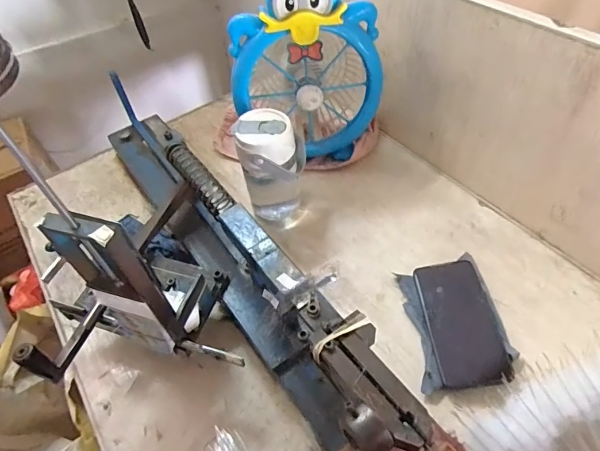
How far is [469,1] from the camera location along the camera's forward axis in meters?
0.528

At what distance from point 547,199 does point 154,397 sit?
0.564 m

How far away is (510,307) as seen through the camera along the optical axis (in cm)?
55.1

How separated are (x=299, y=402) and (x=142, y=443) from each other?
18.6cm

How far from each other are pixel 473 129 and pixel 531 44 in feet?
0.489

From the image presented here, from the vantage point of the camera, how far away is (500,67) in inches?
20.94

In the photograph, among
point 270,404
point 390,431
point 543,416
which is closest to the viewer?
point 390,431

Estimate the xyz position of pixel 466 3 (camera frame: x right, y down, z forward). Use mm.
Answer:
(210, -280, 534)

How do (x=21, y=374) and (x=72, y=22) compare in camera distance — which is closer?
(x=21, y=374)

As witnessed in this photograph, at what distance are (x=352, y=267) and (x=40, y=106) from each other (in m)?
0.887

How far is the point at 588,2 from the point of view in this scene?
2135 millimetres

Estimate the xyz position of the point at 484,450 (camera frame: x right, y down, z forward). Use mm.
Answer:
(182, 221, 417)

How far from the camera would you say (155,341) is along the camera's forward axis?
44.4 cm

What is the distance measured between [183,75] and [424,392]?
1.059 meters

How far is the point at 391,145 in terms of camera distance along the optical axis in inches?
30.04

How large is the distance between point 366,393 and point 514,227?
41.4 centimetres

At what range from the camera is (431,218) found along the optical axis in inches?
25.60

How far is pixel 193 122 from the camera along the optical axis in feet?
2.788

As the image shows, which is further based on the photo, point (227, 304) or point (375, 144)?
point (375, 144)

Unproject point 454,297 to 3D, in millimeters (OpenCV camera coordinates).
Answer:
(195, 91, 534)

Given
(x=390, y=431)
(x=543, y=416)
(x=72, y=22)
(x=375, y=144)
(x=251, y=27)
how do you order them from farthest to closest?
(x=72, y=22) → (x=375, y=144) → (x=251, y=27) → (x=543, y=416) → (x=390, y=431)

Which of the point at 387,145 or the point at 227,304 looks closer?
the point at 227,304

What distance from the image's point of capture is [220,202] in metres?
0.488
